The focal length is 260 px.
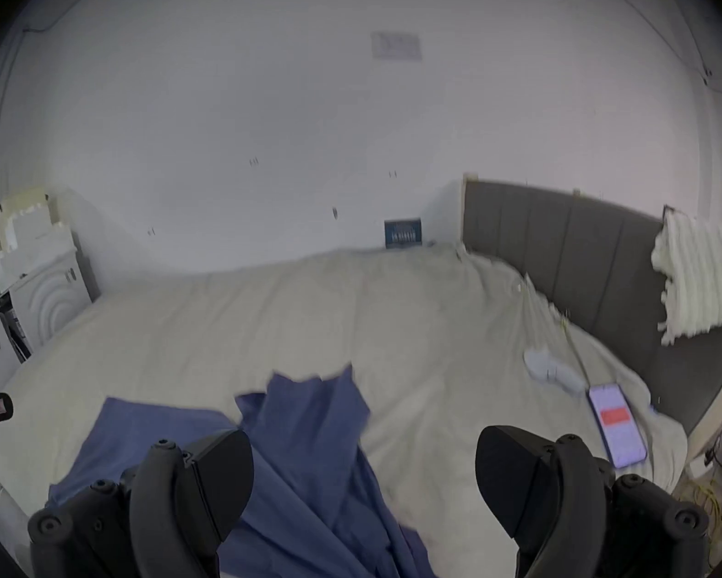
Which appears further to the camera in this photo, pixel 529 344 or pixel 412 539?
pixel 529 344

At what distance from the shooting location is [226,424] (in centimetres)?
35.3

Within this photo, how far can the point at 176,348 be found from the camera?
21.62 inches

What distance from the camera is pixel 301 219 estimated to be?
1151 mm

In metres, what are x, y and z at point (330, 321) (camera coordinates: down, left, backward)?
(0.078, 0.073, -0.621)

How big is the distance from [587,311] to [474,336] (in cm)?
28.1

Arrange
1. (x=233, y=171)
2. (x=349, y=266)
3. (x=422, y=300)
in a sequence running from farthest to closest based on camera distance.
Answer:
(x=233, y=171), (x=349, y=266), (x=422, y=300)

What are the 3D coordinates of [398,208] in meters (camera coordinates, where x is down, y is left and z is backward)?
(-0.375, -0.174, -1.172)

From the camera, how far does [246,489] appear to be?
0.08m

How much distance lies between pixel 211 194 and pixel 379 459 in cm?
124.5

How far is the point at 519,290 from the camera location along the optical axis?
63.7cm

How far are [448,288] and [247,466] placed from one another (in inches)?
27.63

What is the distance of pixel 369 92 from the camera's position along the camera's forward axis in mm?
942

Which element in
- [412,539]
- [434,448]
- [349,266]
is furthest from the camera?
[349,266]

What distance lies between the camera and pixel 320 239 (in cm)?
119.6

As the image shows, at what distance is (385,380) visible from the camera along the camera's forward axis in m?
0.43

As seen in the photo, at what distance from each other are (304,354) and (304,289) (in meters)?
0.32

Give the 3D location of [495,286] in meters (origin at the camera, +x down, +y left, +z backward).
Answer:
(-0.012, -0.384, -0.684)

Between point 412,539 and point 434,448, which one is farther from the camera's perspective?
point 434,448

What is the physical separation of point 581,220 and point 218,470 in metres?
0.70

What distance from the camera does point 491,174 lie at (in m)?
1.12

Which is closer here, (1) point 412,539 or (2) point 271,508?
(1) point 412,539

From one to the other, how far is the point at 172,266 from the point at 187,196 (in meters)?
0.39
